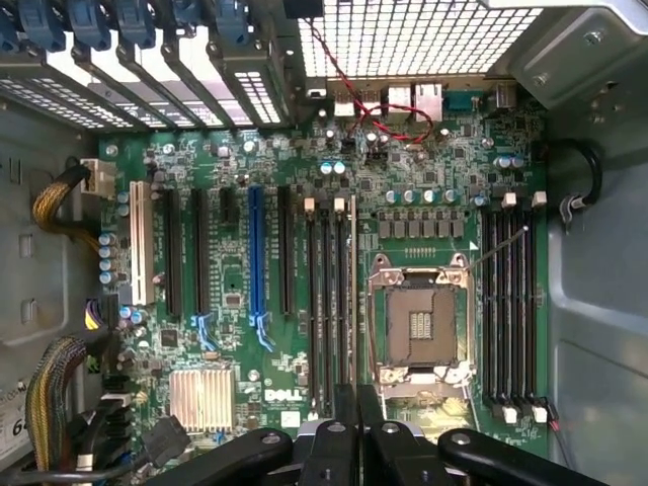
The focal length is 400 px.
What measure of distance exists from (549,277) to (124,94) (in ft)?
0.981

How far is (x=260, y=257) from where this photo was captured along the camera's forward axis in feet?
0.918

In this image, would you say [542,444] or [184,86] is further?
[542,444]

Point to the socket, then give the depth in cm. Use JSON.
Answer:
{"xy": [424, 319], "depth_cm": 28.5}

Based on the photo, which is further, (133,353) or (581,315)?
(133,353)

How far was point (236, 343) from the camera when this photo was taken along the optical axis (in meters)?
0.289

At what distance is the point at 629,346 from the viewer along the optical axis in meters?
0.208

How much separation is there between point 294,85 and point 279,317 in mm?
159

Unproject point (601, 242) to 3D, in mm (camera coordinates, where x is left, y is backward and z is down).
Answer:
(-164, -232, -3)

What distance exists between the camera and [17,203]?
0.733 ft

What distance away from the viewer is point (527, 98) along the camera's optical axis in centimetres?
28.1

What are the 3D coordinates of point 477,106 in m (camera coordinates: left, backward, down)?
(-0.109, -0.280, -0.100)

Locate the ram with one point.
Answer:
(353, 305)

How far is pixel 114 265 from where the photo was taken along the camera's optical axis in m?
0.287

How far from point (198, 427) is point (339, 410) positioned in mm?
208

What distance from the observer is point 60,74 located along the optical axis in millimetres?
191

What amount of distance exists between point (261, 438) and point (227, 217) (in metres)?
0.206

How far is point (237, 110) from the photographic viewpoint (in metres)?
0.249

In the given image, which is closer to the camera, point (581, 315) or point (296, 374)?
point (581, 315)
